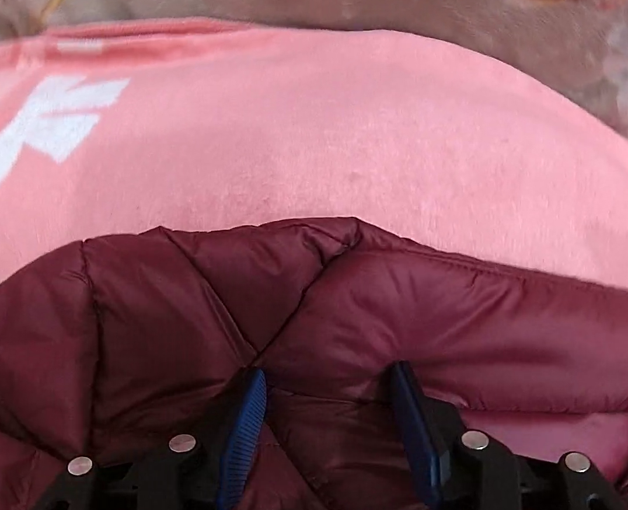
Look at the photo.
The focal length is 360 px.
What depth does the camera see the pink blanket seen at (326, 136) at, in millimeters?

Close to 152 mm.

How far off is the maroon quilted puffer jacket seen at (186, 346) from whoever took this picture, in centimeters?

Close to 10.2 cm.

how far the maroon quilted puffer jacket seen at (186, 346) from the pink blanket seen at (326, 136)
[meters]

The distance is about 0.104 m.

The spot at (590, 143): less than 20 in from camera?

yep

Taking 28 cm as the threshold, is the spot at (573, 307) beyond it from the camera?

nope

